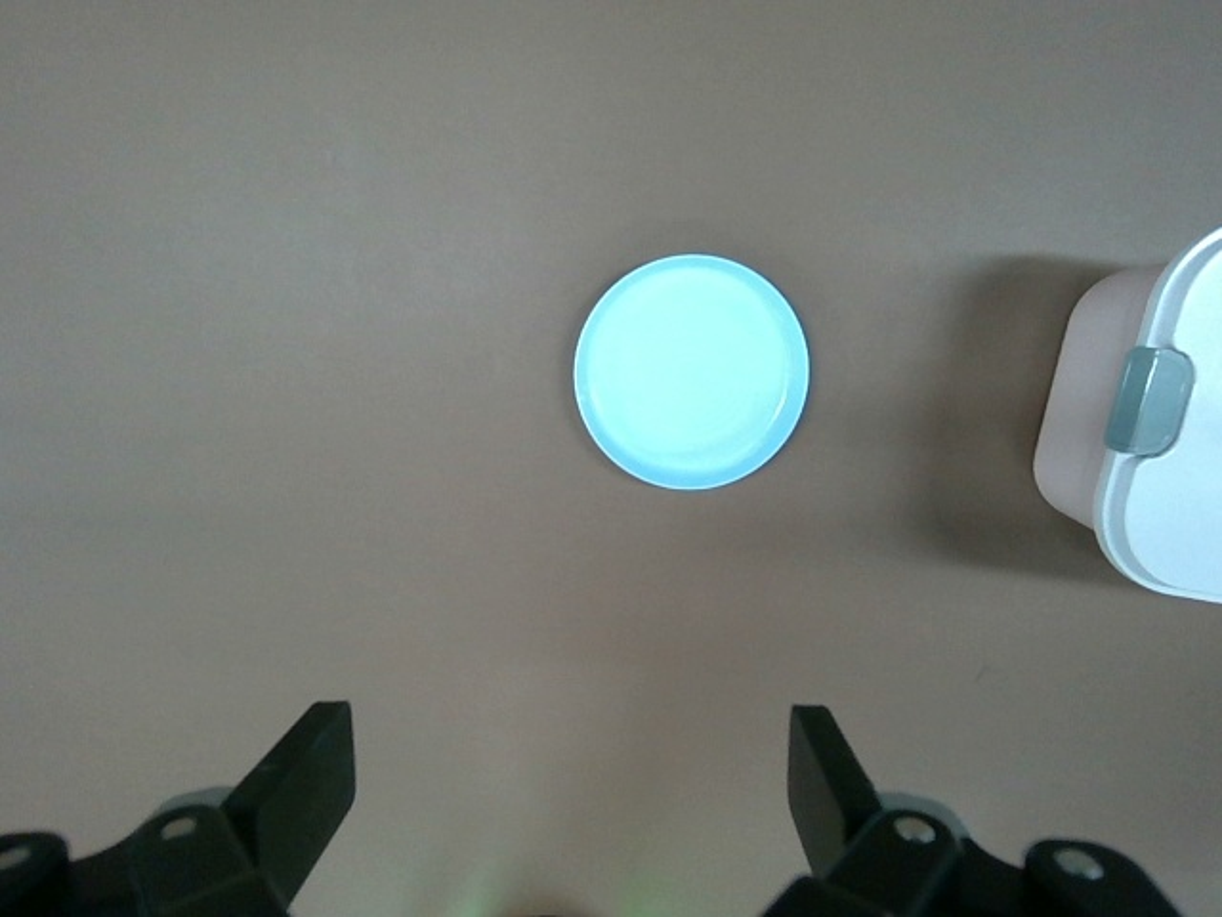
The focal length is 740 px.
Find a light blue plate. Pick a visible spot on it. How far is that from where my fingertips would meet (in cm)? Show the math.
Where the fingertips would meet: pixel (570, 746), depth ≈ 16.4 cm
Light blue plate: pixel (694, 362), depth ≈ 59.6 cm
Forward = object depth − fingertip depth = 59.6 − 16.4 = 43.2 cm
Right of the fingertips ≈ 7.2 cm
Down from the fingertips ≈ -14.6 cm
Total distance = √(forward² + right² + down²) = √(43.2² + 7.2² + (-14.6)²) = 46.2 cm
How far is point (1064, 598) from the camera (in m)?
0.632
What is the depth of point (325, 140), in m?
0.577
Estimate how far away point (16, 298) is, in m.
0.608
